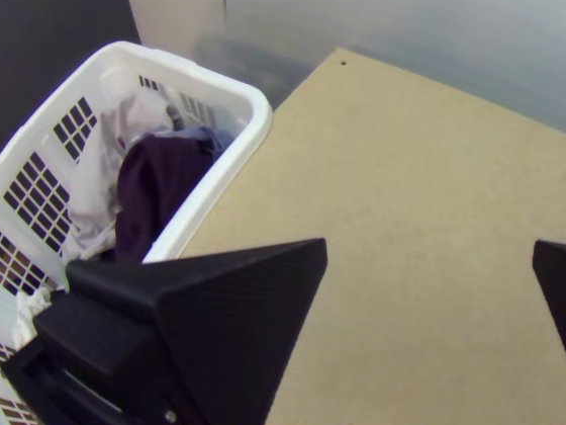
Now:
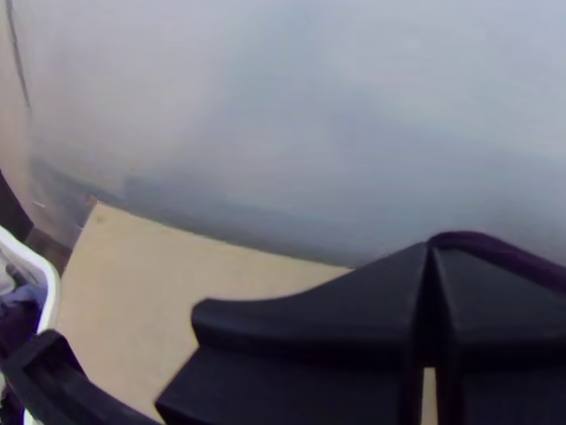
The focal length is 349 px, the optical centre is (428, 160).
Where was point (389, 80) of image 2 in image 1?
out of view
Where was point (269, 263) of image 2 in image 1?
[556, 138]
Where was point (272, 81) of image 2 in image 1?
out of view
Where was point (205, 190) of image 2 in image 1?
[456, 74]
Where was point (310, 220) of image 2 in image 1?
[562, 125]
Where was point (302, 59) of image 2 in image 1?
out of view
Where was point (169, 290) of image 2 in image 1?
[443, 141]
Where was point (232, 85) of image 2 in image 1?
out of view
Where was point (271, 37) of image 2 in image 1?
out of view
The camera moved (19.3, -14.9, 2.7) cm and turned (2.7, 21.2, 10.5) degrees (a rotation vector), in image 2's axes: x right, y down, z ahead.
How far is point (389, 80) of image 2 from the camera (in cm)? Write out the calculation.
In image 1: out of view, so can't triangulate
Depth by eye: about 39.5 cm
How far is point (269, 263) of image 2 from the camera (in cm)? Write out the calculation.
In image 1: (556, 138)
Lens distortion: too large to triangulate
Depth by eye: about 39.1 cm
